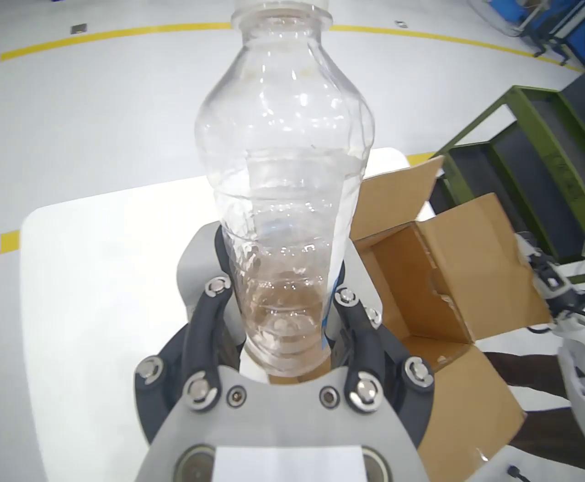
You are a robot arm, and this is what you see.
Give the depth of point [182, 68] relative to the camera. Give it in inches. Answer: Estimated at 55.7 in.
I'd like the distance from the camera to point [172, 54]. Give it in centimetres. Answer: That's 143.8 cm.
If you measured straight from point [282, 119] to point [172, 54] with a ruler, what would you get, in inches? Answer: I get 80.2 in.
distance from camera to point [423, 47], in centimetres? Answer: Its depth is about 211.5 cm.
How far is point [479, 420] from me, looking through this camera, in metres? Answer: Approximately 0.288 m.
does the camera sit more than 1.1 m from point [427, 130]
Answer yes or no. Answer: yes
